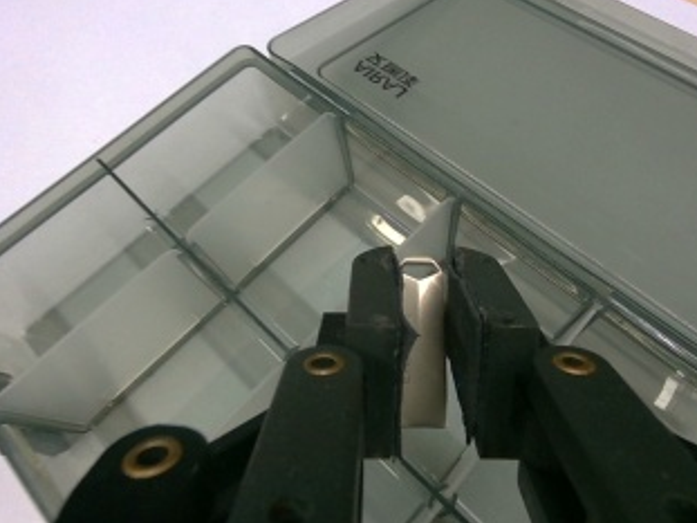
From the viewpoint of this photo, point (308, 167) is 16.3 cm away.
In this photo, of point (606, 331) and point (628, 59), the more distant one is point (628, 59).
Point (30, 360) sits 17.7 cm from the camera.
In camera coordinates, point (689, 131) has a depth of 17.9 cm.
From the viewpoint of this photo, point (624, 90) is 19.0 cm away.
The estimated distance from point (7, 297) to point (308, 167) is 10.8 cm.
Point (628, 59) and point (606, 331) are 12.2 cm apart.
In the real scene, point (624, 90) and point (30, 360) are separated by 24.8 cm, point to point.
